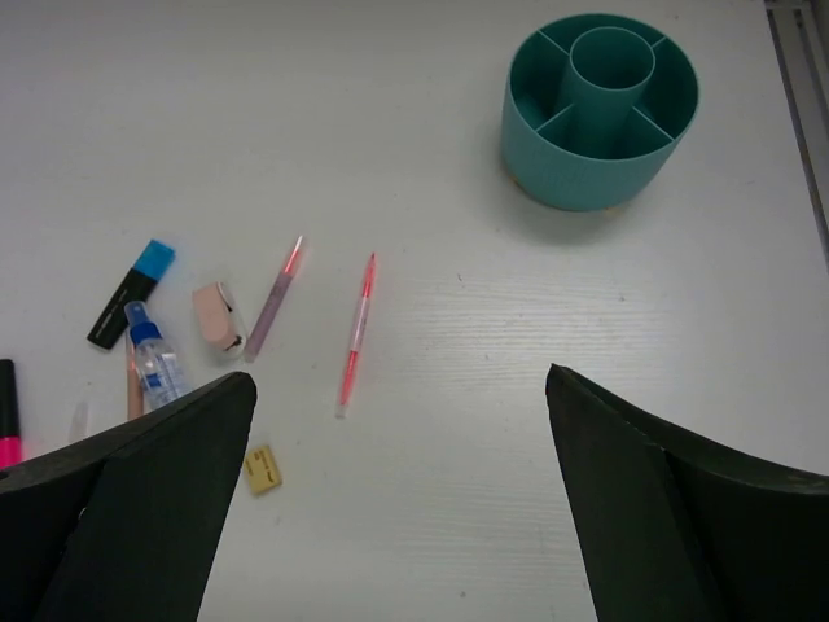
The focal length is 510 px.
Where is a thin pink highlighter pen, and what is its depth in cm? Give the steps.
Position in the image: (286, 275)
Endpoints: (247, 359), (302, 239)
Span in pixels = √((302 - 247)² + (359 - 239)²) = 132 px
True span ≈ 11.9 cm
Depth = focal length · true span / span in pixels = 510 · 11.9 / 132 = 46.0 cm
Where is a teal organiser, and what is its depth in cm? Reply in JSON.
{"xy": [602, 91], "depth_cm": 36.9}
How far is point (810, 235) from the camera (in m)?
0.451
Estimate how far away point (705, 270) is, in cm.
44.4
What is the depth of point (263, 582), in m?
0.378
